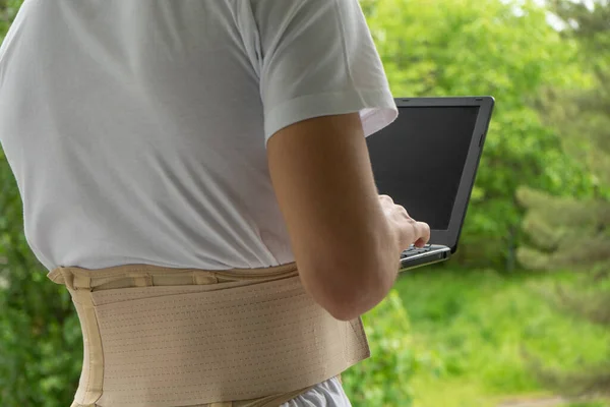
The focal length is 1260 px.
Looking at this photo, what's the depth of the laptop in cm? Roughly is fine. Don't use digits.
One hundred seventy-nine centimetres
